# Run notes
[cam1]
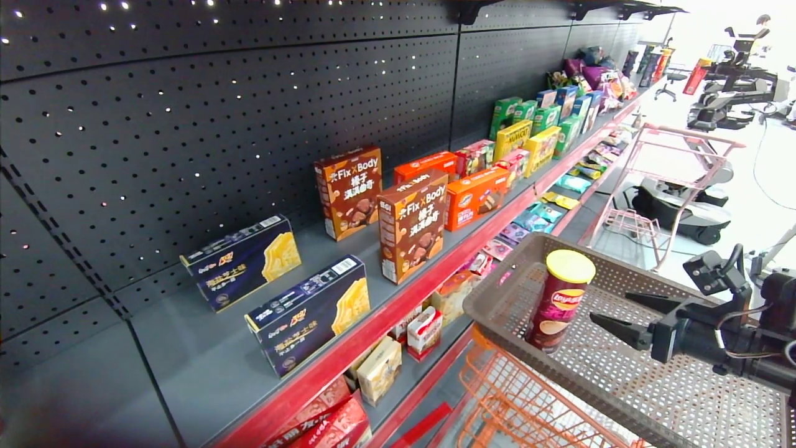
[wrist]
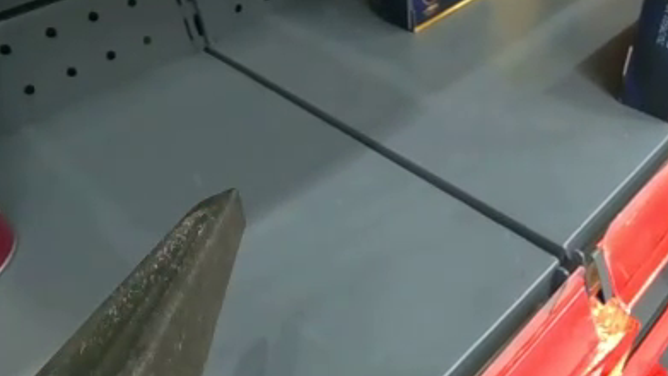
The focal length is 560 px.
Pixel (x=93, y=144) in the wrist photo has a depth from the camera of 331 millimeters.
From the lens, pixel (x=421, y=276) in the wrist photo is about 233 millimeters away.
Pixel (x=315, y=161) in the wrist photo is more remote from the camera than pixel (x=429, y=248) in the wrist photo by 54 millimeters.
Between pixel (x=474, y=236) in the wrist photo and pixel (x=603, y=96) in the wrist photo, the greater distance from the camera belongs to pixel (x=603, y=96) in the wrist photo.
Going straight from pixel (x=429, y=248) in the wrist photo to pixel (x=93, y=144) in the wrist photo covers 200 millimeters.
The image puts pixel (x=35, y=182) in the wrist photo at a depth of 312 millimeters.
